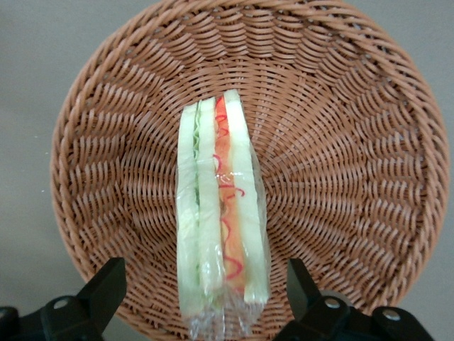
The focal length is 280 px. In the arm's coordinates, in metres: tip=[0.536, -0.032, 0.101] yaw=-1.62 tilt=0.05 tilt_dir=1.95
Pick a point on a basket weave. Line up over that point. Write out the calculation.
Basket weave: pixel (99, 149)
Spot straight below the gripper: (208, 262)
Gap right in the picture ≈ -0.096 m
Gap up in the picture ≈ 0.061 m
Picture right, in the arm's axes = (cos(yaw), sin(yaw)) = (cos(-1.62), sin(-1.62)) = (-0.049, -0.999)
Picture up, in the arm's axes = (-sin(yaw), cos(yaw)) = (0.999, -0.049)
Move = gap right × picture right + gap up × picture up = -0.096 × (-0.049, -0.999) + 0.061 × (0.999, -0.049) = (0.066, 0.093) m
New position = tip + move = (0.536, -0.032) + (0.066, 0.093) = (0.602, 0.061) m
Length of the move = √(0.066² + 0.093²) = 0.114 m
Lined up to begin with (within 0.02 m)? 0.114 ≥ 0.02, so no
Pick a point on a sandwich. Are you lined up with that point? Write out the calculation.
Sandwich: pixel (221, 228)
Spot straight below the gripper: (208, 262)
Gap right in the picture ≈ 0.009 m
Gap up in the picture ≈ 0.025 m
Picture right, in the arm's axes = (cos(yaw), sin(yaw)) = (cos(-1.62), sin(-1.62)) = (-0.049, -0.999)
Picture up, in the arm's axes = (-sin(yaw), cos(yaw)) = (0.999, -0.049)
Move = gap right × picture right + gap up × picture up = 0.009 × (-0.049, -0.999) + 0.025 × (0.999, -0.049) = (0.025, -0.010) m
New position = tip + move = (0.536, -0.032) + (0.025, -0.010) = (0.561, -0.042) m
Length of the move = √(0.025² + (-0.010)²) = 0.027 m
Lined up (within 0.02 m)? 0.027 ≥ 0.02, so no
